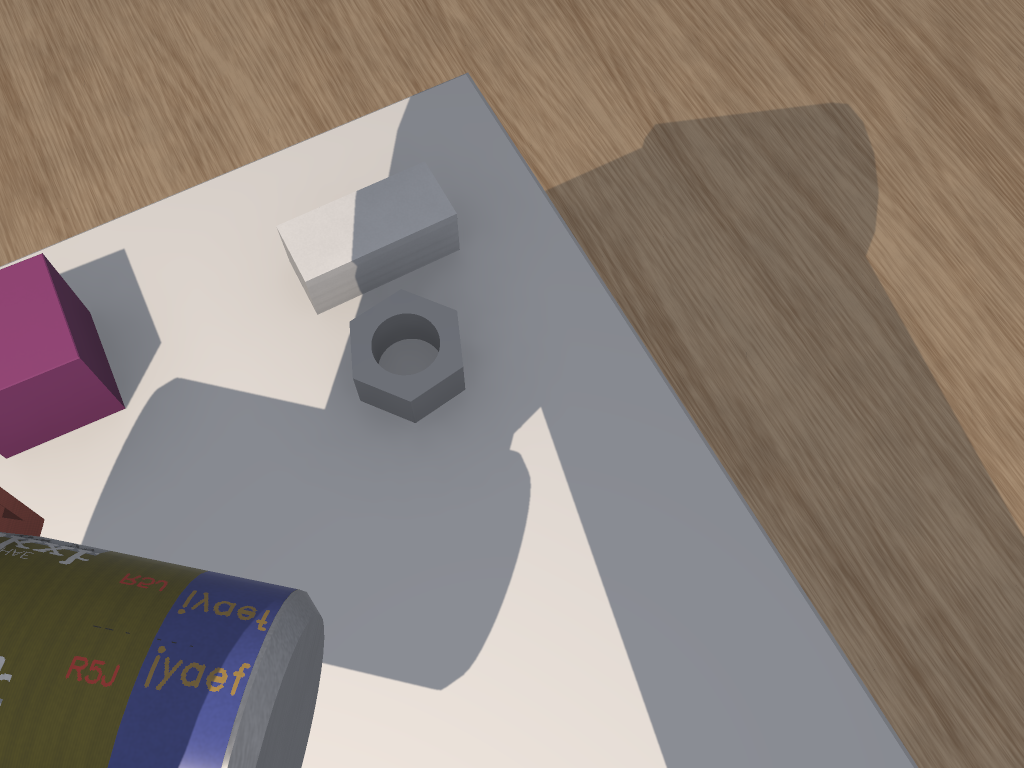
1. Please tell me whether point 264,703 or the nut at 397,327 is farther from the camera. Answer in a sentence.
The more distant is the nut at 397,327.
2. Give me the range from the camera to point 750,716. [mm] Tell me briefly.
Depth: 329 mm.
3. Quick check: how far is the nut at 397,327 from the block at 370,237 in mm? Tell me briefly.
~34 mm
4. Need depth of the block at 370,237 from the camera. [mm] Tell me briefly.
371 mm from the camera.
5. Is the distance from the camera to point 281,668 greater than the distance to point 874,428? (Y/N)
N
6. What's the distance from my viewpoint to point 733,244 in mm? Tell me briefly.
1288 mm or so.
7. Point 1021,18 and point 733,506: which of them is farther from the lens? Answer in a sentence.
Point 1021,18 is further.
8. Distance, point 733,244 to point 1021,18 in mm? Tell me briefly.
approx 575 mm
